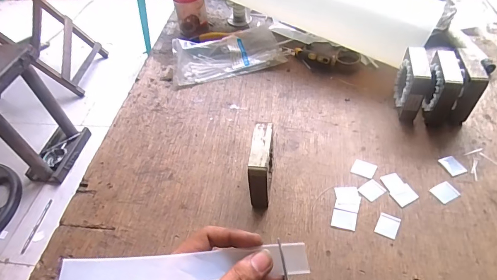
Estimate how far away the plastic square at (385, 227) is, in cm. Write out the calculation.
Opposite edges: (376, 222), (398, 230)
True size: about 2.5 cm
Size in the image = sqrt((398 - 376)^2 + (230 - 222)^2) = 23 px
Focal length: about 330 px
Distance from the camera = focal length * true size / size in the image = 330 * 2.5 / 23 = 35.9 cm
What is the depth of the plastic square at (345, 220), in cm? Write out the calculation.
Opposite edges: (331, 217), (356, 222)
True size: about 2.9 cm
Size in the image = sqrt((356 - 331)^2 + (222 - 217)^2) = 25 px
Distance from the camera = focal length * true size / size in the image = 330 * 2.9 / 25 = 38.3 cm
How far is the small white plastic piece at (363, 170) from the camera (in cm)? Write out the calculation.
Opposite edges: (352, 165), (374, 173)
True size: about 3.0 cm
Size in the image = sqrt((374 - 352)^2 + (173 - 165)^2) = 23 px
Distance from the camera = focal length * true size / size in the image = 330 * 3.0 / 23 = 43.0 cm
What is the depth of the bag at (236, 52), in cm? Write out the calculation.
Opposite edges: (173, 75), (287, 58)
True size: about 19.8 cm
Size in the image = sqrt((287 - 173)^2 + (75 - 58)^2) = 115 px
Distance from the camera = focal length * true size / size in the image = 330 * 19.8 / 115 = 56.8 cm
